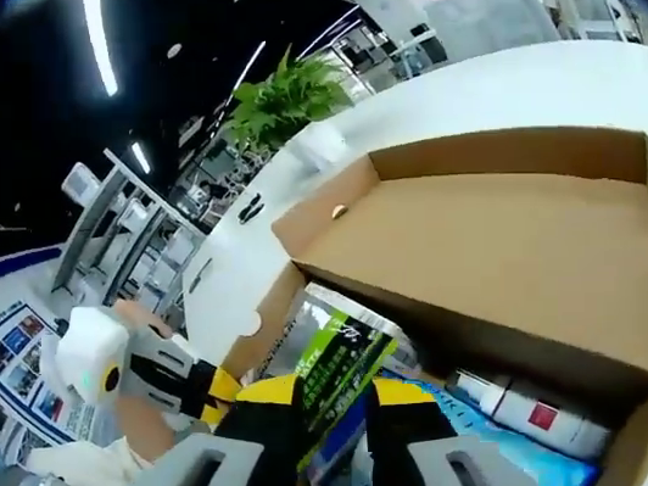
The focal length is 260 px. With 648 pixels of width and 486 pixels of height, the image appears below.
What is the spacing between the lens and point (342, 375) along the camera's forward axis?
0.151 metres

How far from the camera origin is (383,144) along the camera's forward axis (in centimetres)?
54.1

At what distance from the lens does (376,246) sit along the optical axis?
0.617ft

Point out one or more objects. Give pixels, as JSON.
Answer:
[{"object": "bottle", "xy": [525, 409]}]

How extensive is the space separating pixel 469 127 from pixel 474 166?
0.224 meters

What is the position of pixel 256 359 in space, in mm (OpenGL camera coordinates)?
(-68, -115, -229)

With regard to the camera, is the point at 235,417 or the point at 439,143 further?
the point at 439,143

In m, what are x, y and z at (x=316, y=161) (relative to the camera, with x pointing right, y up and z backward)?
(-0.022, 0.229, -0.692)

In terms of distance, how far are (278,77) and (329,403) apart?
0.681 m

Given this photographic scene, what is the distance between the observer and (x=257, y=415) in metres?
0.065

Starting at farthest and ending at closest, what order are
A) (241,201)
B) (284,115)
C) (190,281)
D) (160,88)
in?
(160,88), (241,201), (190,281), (284,115)

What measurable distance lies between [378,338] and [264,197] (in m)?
0.932

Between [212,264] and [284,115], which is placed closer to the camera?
[284,115]

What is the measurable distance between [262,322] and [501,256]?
20.8 centimetres

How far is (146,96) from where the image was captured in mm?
2369

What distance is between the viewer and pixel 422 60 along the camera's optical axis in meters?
3.226

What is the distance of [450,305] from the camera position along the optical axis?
4.16 inches

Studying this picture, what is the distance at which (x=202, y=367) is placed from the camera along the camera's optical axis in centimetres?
18.8
